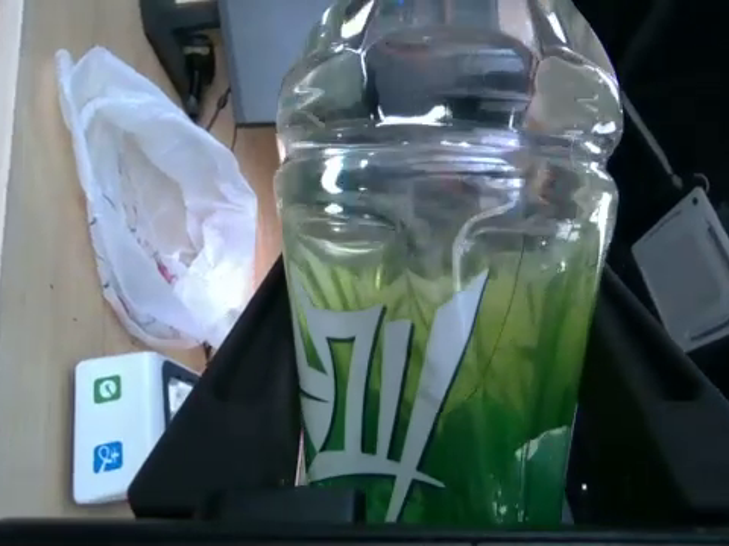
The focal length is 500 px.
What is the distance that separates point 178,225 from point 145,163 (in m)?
0.093

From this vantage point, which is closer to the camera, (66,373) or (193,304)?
(66,373)

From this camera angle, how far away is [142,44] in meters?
0.779

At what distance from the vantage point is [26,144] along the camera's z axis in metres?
0.351

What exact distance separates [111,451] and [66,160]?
22.7 centimetres

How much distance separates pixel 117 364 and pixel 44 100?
211mm

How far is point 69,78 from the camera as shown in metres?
0.418

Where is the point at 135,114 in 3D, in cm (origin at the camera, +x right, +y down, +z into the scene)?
(-23.9, -16.7, 53.8)

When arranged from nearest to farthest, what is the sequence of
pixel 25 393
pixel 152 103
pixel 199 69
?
1. pixel 25 393
2. pixel 152 103
3. pixel 199 69

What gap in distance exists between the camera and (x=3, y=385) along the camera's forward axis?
0.922ft

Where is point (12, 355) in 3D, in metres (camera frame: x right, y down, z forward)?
(-0.196, 0.047, 0.292)

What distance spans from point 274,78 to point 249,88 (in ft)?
0.154

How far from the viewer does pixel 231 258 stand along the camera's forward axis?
0.697 metres

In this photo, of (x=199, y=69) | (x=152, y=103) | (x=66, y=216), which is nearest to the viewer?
(x=66, y=216)

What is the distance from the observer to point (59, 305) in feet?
1.154

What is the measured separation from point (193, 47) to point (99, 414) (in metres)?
0.892

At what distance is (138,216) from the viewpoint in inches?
23.23

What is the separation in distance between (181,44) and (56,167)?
716mm

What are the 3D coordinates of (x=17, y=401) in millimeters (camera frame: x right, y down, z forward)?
(-193, 72, 290)

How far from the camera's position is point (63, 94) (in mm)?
405

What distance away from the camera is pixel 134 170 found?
1.951ft

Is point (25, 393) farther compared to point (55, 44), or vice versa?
point (55, 44)

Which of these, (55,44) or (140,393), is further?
(55,44)
